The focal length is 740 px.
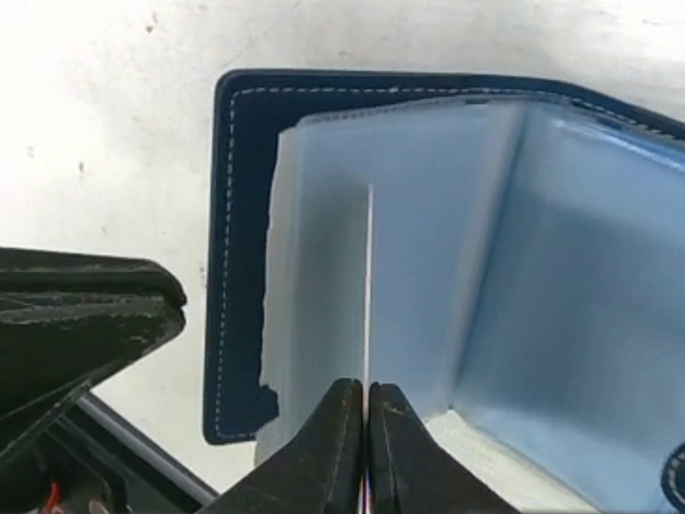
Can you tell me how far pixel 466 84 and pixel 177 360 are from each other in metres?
0.22

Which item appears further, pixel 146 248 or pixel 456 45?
pixel 146 248

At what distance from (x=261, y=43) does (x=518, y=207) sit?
106 millimetres

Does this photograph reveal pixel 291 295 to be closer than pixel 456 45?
Yes

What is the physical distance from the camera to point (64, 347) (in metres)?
0.15

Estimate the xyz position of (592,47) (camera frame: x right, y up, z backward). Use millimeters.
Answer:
(57, 48, -168)

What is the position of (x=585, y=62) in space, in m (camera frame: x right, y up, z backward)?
(0.057, 0.045, -0.170)

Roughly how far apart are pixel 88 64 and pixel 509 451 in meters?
0.24

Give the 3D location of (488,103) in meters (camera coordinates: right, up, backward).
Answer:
(0.035, 0.036, -0.173)

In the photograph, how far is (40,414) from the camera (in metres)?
0.17

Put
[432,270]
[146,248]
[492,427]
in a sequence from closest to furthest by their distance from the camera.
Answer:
[432,270] < [492,427] < [146,248]

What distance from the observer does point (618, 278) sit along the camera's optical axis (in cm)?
17.7

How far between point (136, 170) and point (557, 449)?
0.700 feet

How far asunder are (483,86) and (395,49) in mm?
42

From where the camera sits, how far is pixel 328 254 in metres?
0.16

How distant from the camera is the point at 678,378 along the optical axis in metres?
0.17

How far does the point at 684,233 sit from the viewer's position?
0.16m

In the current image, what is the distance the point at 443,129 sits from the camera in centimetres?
16.7

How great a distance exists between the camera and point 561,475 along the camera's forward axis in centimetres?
20.6

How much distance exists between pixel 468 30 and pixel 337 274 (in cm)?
7.4

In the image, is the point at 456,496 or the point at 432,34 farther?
the point at 432,34

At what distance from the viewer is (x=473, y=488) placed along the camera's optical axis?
0.285ft

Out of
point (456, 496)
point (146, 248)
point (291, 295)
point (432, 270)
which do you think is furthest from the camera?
point (146, 248)
